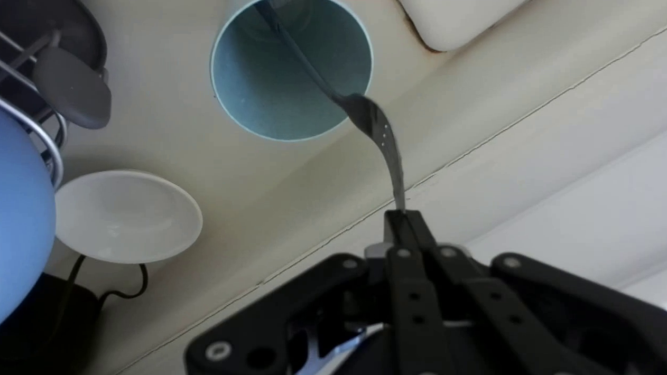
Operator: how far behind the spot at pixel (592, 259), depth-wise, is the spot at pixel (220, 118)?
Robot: about 114mm
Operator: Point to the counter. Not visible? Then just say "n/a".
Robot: (162, 92)
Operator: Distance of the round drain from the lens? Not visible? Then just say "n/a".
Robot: n/a
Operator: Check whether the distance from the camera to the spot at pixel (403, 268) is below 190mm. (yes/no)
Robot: yes
